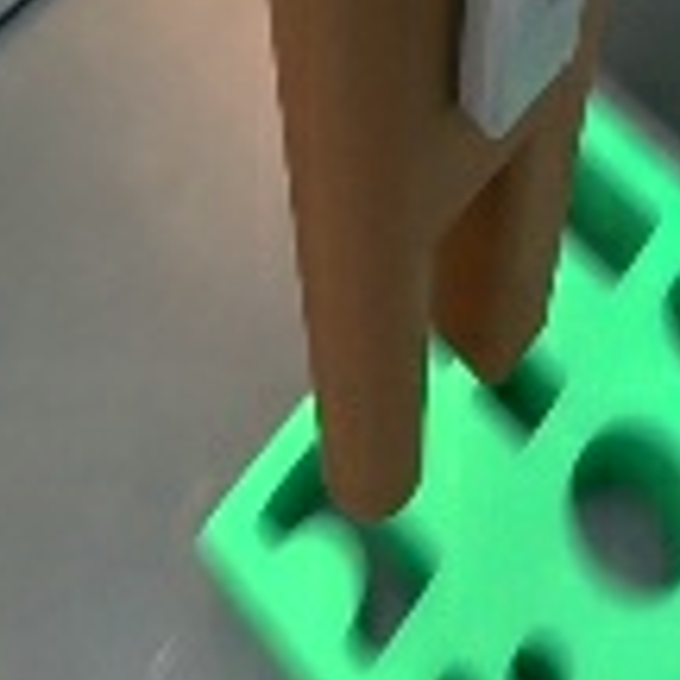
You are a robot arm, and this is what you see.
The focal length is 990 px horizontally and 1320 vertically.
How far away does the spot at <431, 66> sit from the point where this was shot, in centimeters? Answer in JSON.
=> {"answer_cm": 13.1}
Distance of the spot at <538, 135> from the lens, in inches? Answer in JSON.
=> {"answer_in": 6.7}
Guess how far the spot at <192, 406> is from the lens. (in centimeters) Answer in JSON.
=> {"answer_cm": 45.9}
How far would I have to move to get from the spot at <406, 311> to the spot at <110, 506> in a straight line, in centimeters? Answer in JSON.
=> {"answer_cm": 30.5}
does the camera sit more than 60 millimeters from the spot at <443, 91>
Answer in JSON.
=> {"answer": true}
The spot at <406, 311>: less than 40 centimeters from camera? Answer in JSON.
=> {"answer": true}
